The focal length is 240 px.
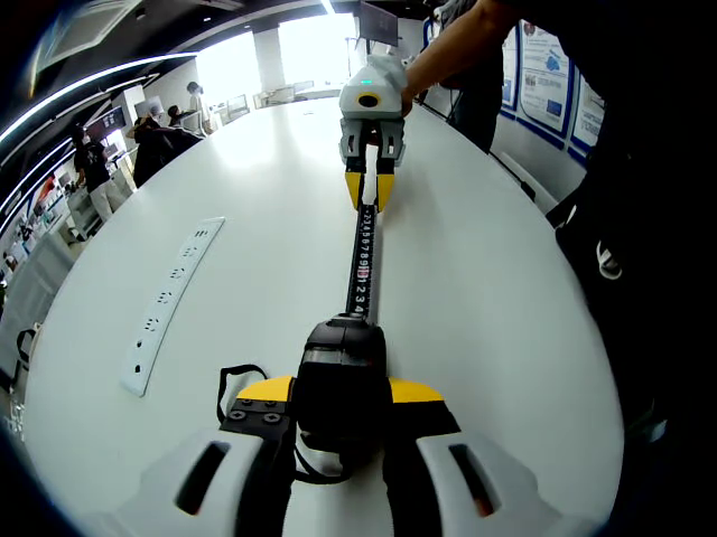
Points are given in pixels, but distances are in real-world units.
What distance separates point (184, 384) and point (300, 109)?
1408mm

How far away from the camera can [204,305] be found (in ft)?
0.758

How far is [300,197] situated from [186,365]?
0.297 m

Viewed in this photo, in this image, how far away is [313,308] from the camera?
0.226 metres

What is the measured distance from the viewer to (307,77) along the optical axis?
3.779 meters

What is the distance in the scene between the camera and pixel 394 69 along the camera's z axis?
0.660 ft

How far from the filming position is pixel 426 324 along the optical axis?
0.208 meters

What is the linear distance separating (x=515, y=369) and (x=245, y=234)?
36.7 centimetres

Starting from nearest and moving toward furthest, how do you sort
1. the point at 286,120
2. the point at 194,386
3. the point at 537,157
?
the point at 194,386 < the point at 286,120 < the point at 537,157

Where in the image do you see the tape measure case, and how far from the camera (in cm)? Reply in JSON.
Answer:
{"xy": [342, 376], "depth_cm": 9.5}

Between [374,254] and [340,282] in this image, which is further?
[374,254]

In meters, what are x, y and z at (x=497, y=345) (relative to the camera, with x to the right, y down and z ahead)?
(0.142, 0.072, 0.185)

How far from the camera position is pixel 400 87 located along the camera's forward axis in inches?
8.68

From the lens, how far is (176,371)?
6.91 inches

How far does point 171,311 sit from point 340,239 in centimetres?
23.3

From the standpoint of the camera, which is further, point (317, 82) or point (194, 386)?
point (317, 82)

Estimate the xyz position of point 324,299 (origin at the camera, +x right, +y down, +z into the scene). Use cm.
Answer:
(-2.5, 2.9, 23.3)

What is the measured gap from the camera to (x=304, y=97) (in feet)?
9.106
